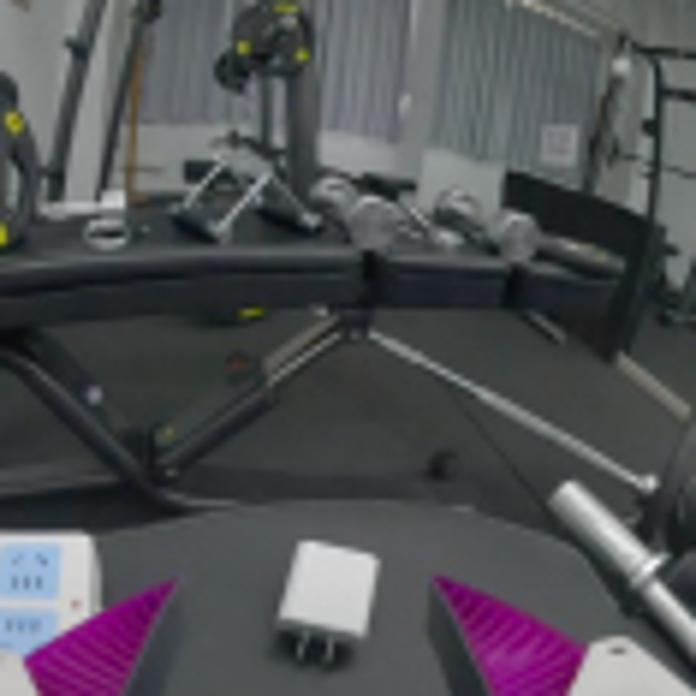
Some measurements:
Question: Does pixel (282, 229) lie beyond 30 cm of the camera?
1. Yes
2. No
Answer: 1. Yes

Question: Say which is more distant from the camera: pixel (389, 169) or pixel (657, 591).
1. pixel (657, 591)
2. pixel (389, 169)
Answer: 2. pixel (389, 169)

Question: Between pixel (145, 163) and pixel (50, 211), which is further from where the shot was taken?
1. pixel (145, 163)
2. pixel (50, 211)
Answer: 1. pixel (145, 163)

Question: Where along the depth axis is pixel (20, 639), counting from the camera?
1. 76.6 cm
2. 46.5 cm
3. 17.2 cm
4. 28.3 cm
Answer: 3. 17.2 cm

